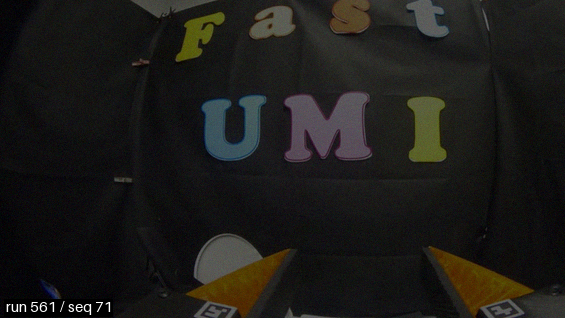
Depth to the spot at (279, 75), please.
1.077 m
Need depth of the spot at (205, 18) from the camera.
1.235 m
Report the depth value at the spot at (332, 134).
0.996 m
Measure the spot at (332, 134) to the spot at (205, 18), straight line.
1.109 m
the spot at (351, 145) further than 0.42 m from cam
Yep
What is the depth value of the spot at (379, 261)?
0.914 m
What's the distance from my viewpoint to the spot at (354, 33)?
0.991 m
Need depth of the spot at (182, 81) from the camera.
1.228 m
